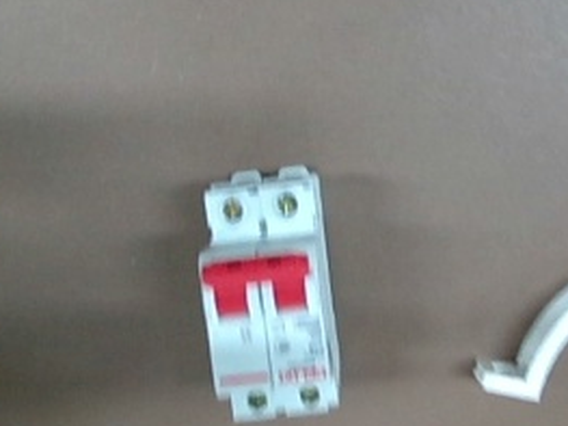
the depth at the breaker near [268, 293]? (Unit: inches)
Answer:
Around 9.7 in.
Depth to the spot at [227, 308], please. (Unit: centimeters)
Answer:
The depth is 24.8 cm.
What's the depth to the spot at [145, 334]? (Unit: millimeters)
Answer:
About 322 mm.
